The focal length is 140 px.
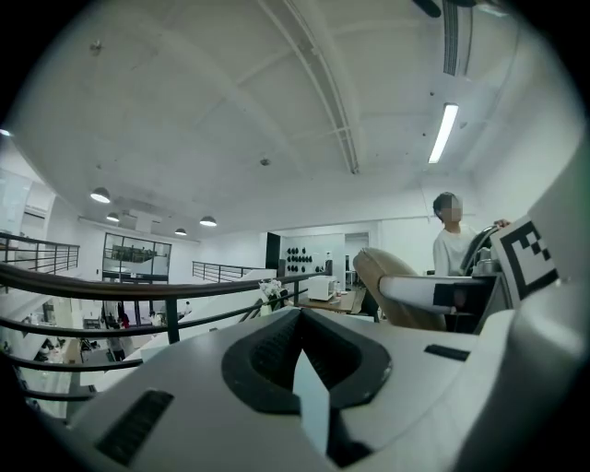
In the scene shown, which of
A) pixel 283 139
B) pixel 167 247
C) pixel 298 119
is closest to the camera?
pixel 298 119

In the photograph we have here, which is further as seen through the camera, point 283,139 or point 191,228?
point 191,228

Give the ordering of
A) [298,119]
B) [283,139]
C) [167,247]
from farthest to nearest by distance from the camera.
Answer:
[167,247]
[283,139]
[298,119]

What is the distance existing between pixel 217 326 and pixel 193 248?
584.4cm

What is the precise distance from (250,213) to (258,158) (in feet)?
6.412

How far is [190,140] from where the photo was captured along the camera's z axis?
2238 mm

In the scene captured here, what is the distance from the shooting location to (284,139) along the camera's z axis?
251.6 cm

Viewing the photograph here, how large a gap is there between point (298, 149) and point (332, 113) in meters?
1.188

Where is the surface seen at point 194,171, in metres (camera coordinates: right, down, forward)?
(-2.899, -1.863, 3.188)

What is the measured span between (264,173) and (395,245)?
12.284ft

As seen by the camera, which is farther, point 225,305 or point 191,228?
point 191,228

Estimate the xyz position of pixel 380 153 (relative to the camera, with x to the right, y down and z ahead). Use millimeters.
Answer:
(1842, -1870, 2534)

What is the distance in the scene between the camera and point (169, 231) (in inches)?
197.01

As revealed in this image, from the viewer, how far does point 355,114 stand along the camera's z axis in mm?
1658

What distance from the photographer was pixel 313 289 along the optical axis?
5.577 ft

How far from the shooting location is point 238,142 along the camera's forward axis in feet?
8.324

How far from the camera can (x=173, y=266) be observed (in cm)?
533.6

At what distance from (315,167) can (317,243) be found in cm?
304.5

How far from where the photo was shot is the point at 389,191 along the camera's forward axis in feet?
9.126

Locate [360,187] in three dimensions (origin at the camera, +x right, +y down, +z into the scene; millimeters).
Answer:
(1548, -1219, 3091)

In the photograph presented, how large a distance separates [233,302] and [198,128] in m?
3.650

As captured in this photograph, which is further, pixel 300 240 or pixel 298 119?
pixel 300 240

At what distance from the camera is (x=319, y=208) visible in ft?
11.468
